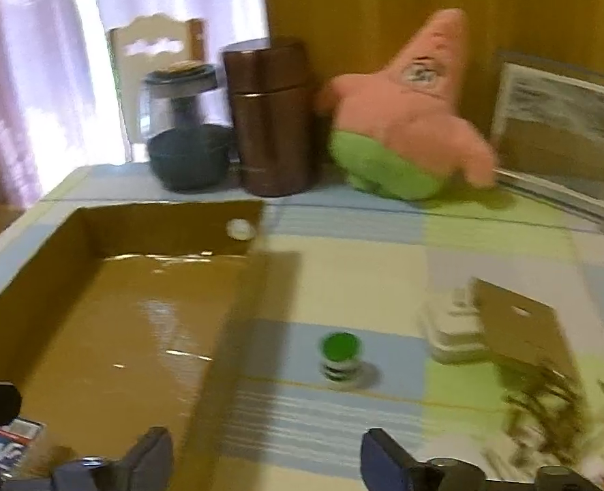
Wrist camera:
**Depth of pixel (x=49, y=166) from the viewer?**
around 1.83 meters

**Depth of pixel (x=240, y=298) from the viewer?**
around 0.39 meters

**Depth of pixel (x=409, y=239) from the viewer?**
around 0.54 meters

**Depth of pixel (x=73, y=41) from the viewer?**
around 1.53 meters

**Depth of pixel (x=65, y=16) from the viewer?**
around 1.48 meters

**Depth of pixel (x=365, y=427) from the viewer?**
around 0.34 meters

